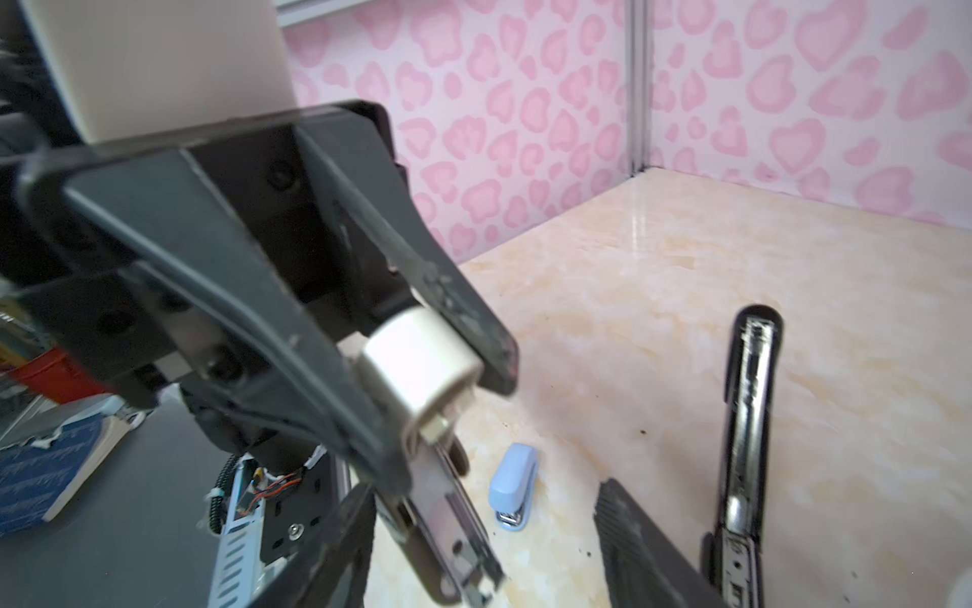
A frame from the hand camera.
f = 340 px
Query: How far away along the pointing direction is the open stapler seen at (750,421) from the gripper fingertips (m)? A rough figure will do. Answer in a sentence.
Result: Moving straight along its axis, the tool tip reaches the level of the open stapler seen at (750,421) after 0.10 m.
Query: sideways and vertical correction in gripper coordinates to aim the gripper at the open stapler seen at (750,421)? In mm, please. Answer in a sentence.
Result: The in-plane displacement from the gripper axis to the open stapler seen at (750,421) amounts to 177 mm to the right and 77 mm down.
